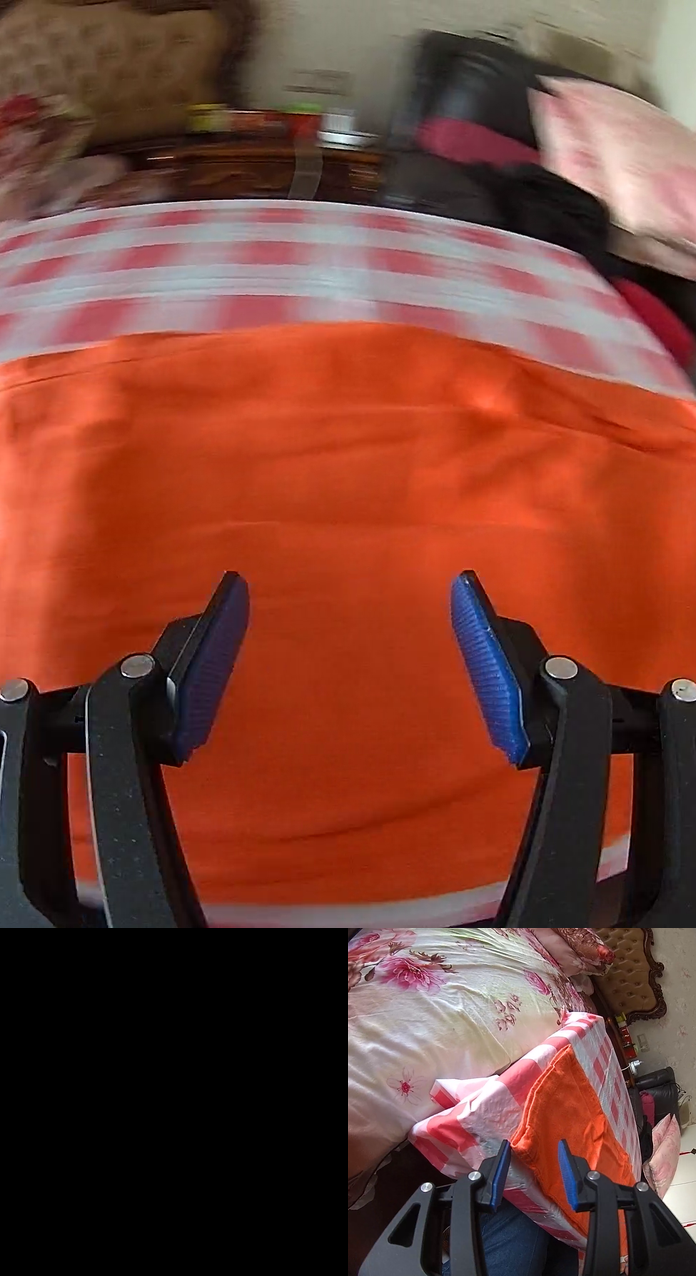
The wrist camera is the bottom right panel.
Prompt: Quick one: depth of the point at [611, 1094]? Use inches. Round it. Answer in JSON.
Response: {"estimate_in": 16}

Prompt: What's the z-distance of the pink checked cloth at pixel [472, 1121] from the camera? Use inches. Round it. Answer in JSON.
Response: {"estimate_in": 5}

Prompt: What's the camera depth reading for the point at [405, 1031]? Use inches. Round it. Answer in JSON.
Response: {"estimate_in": 8}

Prompt: Does the point at [644, 1043] or the pink pillow at pixel [665, 1150] sit farther from the camera? Answer in JSON.
Response: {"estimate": "point at [644, 1043]"}

Prompt: the depth at the point at [519, 994]? Use inches. Round it. Answer in JSON.
Response: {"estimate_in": 16}

Prompt: Of the point at [557, 1186] and the point at [603, 1213], which sits deeper in the scene? Answer in JSON.
Response: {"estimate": "point at [557, 1186]"}

Prompt: Find the depth of the point at [540, 1230]. Use inches. Round it. Answer in JSON.
Response: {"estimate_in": 10}

